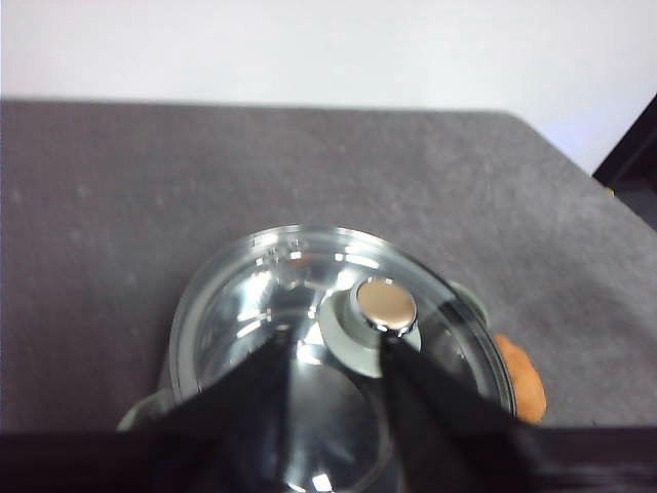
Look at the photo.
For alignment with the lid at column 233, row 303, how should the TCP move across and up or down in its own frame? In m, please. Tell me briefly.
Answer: You'd move 0.075 metres left and 0.087 metres down.
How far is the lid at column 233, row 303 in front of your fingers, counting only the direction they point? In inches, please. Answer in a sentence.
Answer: The along-axis distance from the fingertips to the lid at column 233, row 303 works out to 7.5 inches.
